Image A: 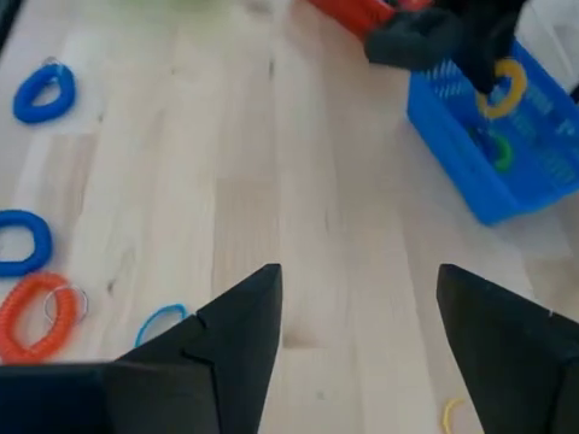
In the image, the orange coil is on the left.
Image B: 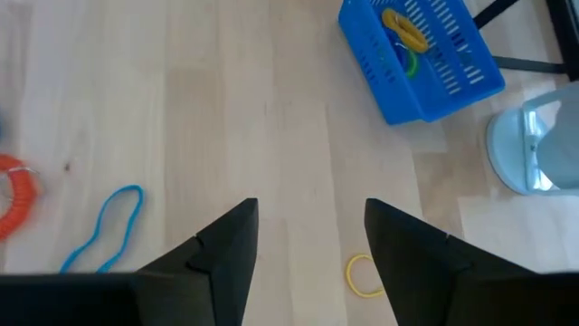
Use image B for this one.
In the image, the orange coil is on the left.
